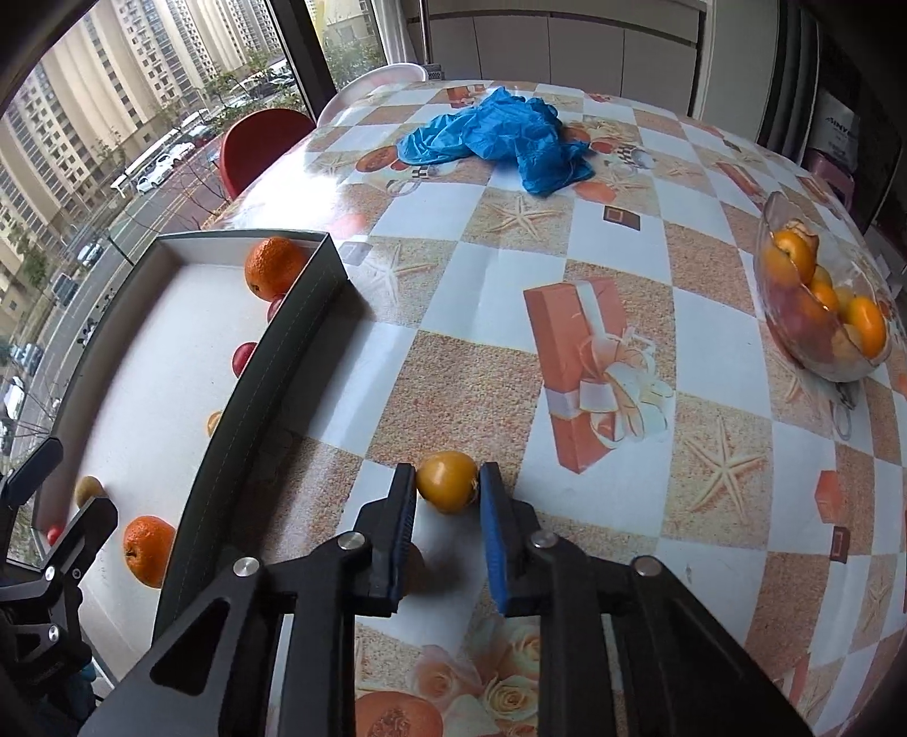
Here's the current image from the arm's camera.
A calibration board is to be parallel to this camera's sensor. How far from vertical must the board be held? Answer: 60°
